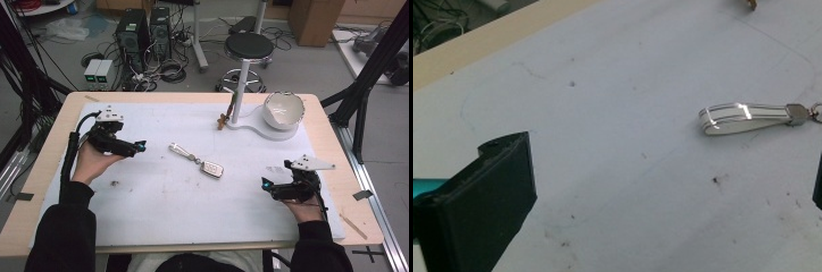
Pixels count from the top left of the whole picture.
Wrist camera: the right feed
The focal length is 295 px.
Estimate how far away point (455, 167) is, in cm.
23.0
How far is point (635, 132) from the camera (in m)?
0.245
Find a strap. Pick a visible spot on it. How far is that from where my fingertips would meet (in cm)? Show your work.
Where the fingertips would meet: pixel (669, 147), depth ~ 11.4 cm
Strap: pixel (742, 115), depth ~ 23.0 cm
Ahead = object depth - fingertip depth = 23.0 - 11.4 = 11.6 cm
Right of the fingertips ~ 6.7 cm
Down from the fingertips ~ -1.8 cm
Total distance = sqrt(ahead**2 + right**2 + down**2) = sqrt(11.6**2 + 6.7**2 + (-1.8)**2) = 13.5 cm
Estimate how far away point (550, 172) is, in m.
0.226
